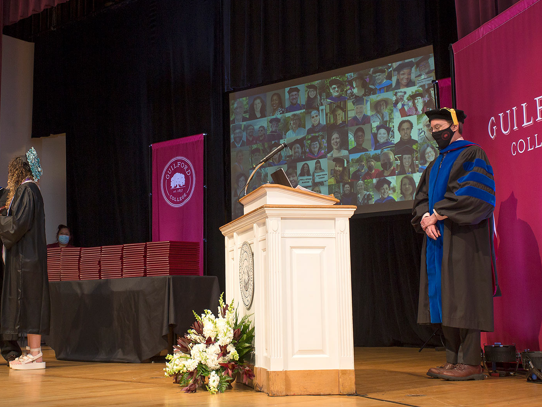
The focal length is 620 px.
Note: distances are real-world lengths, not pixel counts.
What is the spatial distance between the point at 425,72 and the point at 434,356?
2.90m

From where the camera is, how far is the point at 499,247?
4.32 metres

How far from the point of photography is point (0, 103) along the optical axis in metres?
8.34

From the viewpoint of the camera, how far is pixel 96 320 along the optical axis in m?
5.17

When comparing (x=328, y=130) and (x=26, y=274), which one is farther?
(x=328, y=130)

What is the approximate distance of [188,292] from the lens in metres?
4.96

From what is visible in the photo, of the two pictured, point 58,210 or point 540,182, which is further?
point 58,210

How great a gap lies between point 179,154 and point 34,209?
404 cm

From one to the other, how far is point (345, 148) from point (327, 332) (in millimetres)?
4168

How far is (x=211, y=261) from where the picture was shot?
801 centimetres

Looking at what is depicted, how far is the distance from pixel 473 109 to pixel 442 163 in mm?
923

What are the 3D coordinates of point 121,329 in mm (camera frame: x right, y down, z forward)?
(-1219, 1032, 5023)

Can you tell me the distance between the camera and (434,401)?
275 cm

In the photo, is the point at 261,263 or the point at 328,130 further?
the point at 328,130

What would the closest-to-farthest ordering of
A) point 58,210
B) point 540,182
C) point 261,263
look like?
point 261,263 → point 540,182 → point 58,210

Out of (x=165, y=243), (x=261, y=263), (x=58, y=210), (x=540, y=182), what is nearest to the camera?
(x=261, y=263)

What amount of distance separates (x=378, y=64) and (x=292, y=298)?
448 centimetres

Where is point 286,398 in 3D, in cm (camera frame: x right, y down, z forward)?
(7, 89, 284)

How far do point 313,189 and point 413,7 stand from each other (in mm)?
2199

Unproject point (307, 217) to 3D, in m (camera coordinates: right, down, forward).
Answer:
(0.18, 0.07, 3.02)

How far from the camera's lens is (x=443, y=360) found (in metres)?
5.09

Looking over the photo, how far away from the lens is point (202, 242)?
8.06 m

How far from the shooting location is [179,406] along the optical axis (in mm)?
2659
